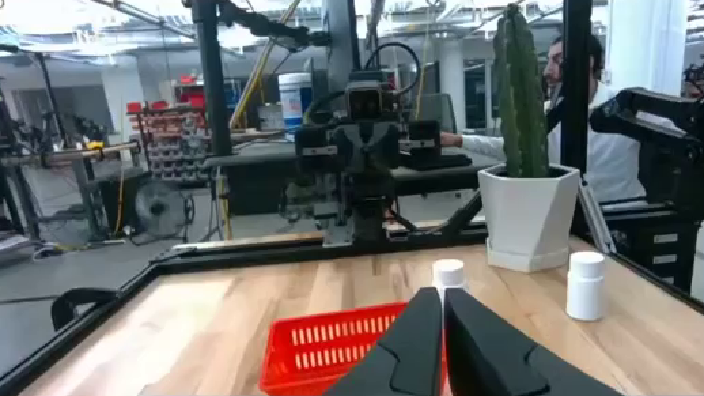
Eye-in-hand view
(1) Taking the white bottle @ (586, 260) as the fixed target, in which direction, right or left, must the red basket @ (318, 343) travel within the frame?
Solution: right
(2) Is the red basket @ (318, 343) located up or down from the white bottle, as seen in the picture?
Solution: down
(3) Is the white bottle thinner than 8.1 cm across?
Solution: Yep
